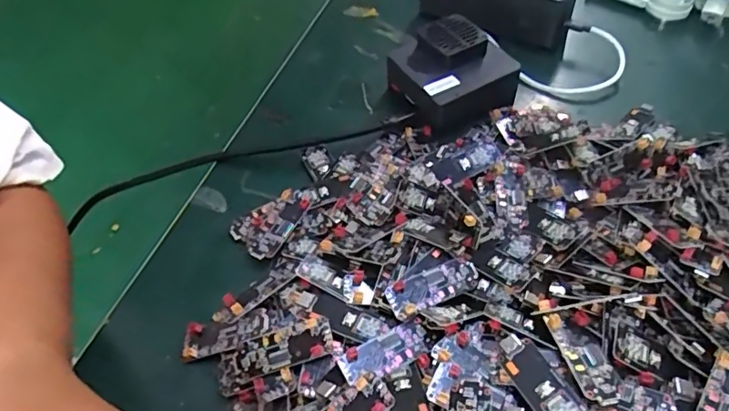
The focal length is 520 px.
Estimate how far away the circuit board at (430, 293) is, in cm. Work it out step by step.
Endpoints: (389, 304), (474, 266)
Actual span ≈ 5.0 cm
Span in pixels = √((474 − 389)² + (304 − 266)²) = 93 px
Distance from the camera = focal length × actual span / span in pixels = 520 × 5.0 / 93 = 28.0 cm
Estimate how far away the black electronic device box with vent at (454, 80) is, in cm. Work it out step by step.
Endpoints: (425, 23), (510, 105)
Actual span ≈ 8.7 cm
Span in pixels = √((510 − 425)² + (105 − 23)²) = 118 px
Distance from the camera = focal length × actual span / span in pixels = 520 × 8.7 / 118 = 38.3 cm
